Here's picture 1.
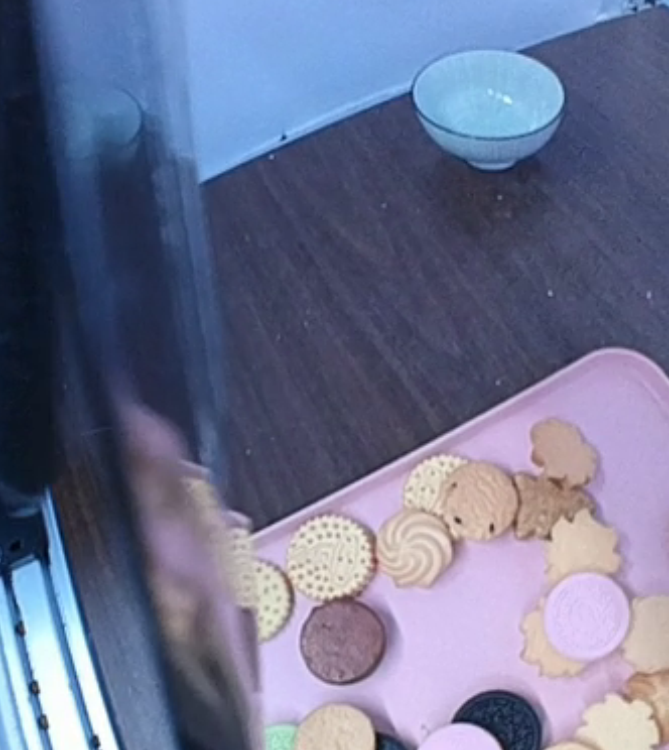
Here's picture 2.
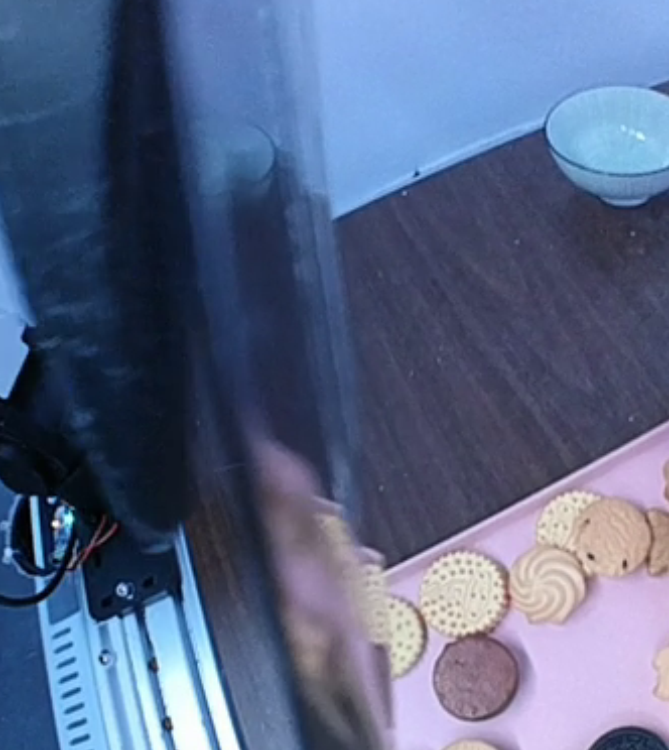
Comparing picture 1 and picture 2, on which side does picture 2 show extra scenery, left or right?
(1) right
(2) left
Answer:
2
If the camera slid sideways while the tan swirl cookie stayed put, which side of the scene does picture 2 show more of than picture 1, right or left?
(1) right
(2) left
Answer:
2
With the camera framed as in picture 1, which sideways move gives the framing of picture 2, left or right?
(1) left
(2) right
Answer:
1
